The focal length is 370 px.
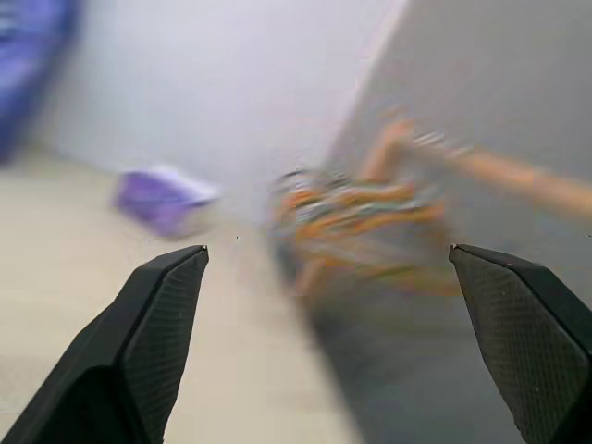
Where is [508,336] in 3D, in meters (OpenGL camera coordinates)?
(0.047, -0.025, -0.078)

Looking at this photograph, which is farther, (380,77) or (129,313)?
(380,77)

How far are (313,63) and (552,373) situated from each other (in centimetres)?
83.8

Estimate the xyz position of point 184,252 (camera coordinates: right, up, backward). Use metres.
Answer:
(-0.029, -0.008, -0.097)

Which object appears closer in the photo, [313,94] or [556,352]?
[556,352]

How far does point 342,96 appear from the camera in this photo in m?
0.845

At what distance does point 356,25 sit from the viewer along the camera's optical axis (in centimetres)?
80.9

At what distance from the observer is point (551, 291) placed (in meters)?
0.071

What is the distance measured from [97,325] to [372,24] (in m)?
0.908

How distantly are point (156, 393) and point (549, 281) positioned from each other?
0.269ft

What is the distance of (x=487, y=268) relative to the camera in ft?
0.287

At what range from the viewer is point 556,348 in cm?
6.3

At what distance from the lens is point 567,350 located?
61 millimetres

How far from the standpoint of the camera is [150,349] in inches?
2.65

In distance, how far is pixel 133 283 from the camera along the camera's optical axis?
2.92 inches

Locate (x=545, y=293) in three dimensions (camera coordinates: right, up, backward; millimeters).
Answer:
(49, -14, -70)

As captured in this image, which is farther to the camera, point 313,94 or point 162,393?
point 313,94

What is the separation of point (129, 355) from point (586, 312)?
8.2cm

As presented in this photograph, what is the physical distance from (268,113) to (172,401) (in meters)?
0.792

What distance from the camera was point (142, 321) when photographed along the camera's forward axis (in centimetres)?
6.5

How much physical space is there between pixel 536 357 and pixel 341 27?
868mm
